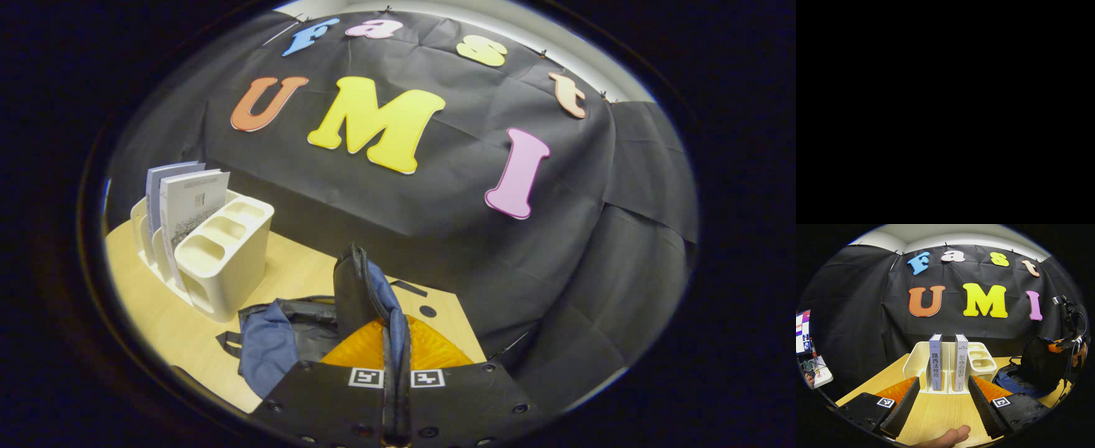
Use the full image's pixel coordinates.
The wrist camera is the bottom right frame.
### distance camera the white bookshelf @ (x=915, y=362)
The depth is 40.6 cm.

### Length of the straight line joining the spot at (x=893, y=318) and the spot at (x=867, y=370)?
Somewhere around 55.0 cm.

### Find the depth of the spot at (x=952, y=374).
46.4 cm, roughly.

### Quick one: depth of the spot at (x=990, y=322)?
It's about 64.4 cm away.

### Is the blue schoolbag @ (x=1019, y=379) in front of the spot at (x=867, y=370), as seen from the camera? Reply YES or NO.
YES

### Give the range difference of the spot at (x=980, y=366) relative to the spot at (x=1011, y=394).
The spot at (x=980, y=366) sits 29.5 cm further back.

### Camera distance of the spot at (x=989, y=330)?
Depth: 65.0 cm.

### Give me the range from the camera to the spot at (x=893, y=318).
The depth is 71.0 cm.

